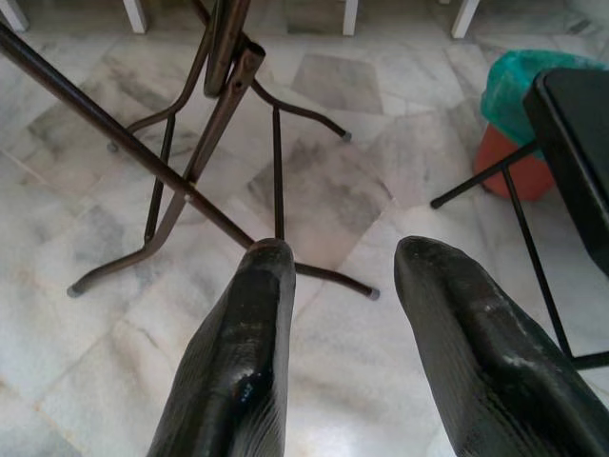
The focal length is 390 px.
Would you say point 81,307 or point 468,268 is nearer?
point 468,268

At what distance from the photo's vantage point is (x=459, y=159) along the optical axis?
1.013 metres

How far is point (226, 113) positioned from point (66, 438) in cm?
63.4

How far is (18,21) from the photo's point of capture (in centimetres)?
126.3

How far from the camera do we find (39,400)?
2.292 ft

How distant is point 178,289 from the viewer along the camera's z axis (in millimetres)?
812

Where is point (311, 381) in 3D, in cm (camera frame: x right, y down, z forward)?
(1.7, 30.0, 72.3)

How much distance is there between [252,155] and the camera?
1.008 m

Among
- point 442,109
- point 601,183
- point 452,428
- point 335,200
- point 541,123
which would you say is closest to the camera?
point 452,428

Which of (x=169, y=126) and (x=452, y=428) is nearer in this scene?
(x=452, y=428)

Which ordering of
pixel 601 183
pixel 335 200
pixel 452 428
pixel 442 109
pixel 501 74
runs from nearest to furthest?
pixel 452 428 < pixel 601 183 < pixel 501 74 < pixel 335 200 < pixel 442 109

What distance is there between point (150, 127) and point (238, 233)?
0.610 metres

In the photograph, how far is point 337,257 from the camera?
0.858m

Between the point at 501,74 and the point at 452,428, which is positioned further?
the point at 501,74

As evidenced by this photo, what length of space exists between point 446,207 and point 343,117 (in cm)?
38.6

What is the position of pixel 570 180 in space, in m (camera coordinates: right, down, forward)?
(0.349, -0.056, 0.493)

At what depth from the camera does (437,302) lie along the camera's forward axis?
7.2cm

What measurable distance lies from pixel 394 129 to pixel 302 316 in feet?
1.947

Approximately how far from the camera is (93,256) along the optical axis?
85.2 cm

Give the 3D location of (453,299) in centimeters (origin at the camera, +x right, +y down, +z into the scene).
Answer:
(2.7, 1.3, 6.7)

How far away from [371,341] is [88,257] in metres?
0.642

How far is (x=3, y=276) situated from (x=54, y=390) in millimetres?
296

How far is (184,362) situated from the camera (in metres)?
0.062
